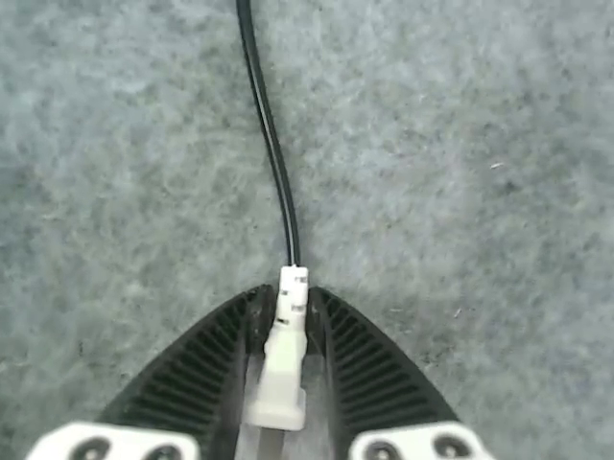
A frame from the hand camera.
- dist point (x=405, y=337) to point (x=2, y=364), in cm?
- 11.0 cm
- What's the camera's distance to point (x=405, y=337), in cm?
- 12.5 cm
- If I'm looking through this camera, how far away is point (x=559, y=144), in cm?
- 12.1 cm
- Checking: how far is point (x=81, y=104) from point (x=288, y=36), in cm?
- 5.5 cm
